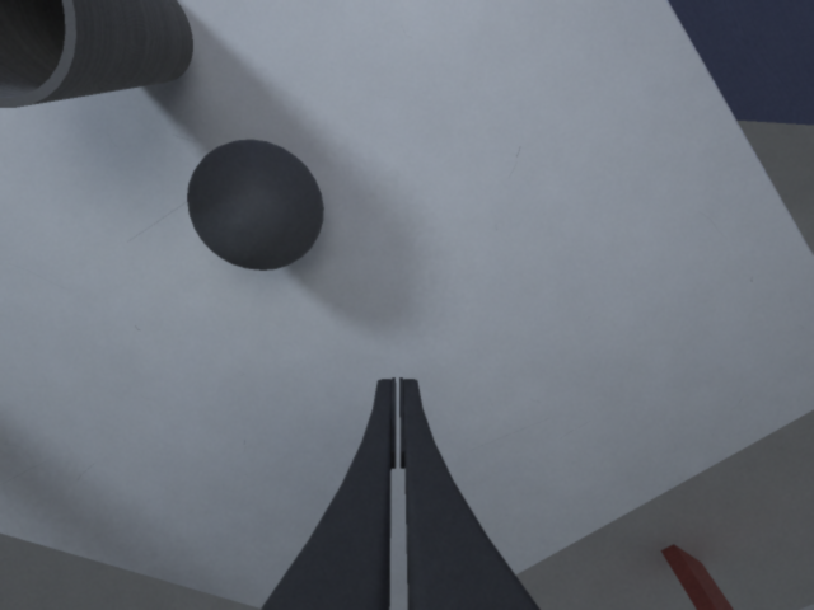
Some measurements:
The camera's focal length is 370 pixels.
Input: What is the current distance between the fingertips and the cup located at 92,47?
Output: Around 16 centimeters to the cup located at 92,47.
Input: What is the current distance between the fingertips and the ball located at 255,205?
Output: Around 13 centimeters to the ball located at 255,205.
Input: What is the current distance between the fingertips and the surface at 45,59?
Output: Around 21 centimeters to the surface at 45,59.
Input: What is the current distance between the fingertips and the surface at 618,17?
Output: Around 25 centimeters to the surface at 618,17.
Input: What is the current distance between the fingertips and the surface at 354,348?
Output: Around 21 centimeters to the surface at 354,348.
